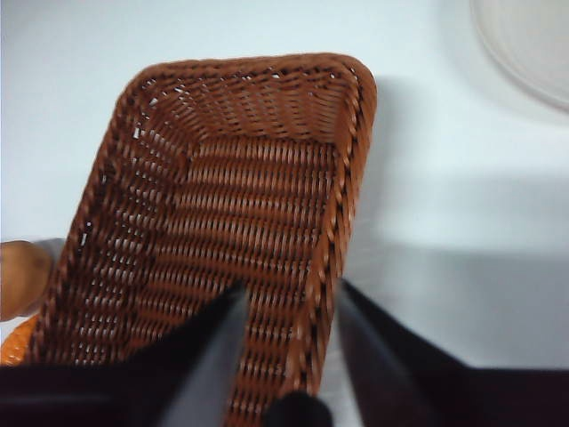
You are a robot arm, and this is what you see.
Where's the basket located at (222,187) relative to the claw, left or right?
Left.
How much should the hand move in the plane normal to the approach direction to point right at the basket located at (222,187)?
53 mm left / 22 mm down.
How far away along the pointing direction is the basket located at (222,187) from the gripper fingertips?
Roughly 183 mm.
